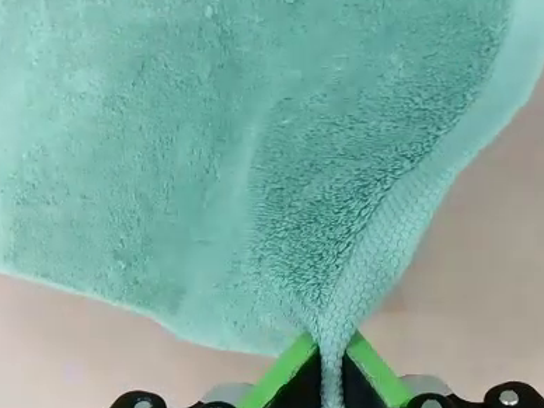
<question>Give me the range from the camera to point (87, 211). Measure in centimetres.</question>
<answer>about 27.7 cm</answer>
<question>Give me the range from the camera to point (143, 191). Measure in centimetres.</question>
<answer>about 26.9 cm</answer>
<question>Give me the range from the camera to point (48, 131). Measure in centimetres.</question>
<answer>about 27.6 cm</answer>
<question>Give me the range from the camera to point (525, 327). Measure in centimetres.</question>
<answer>about 24.6 cm</answer>
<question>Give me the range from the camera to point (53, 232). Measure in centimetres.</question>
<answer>about 28.2 cm</answer>
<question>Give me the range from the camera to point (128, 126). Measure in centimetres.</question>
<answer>about 26.7 cm</answer>
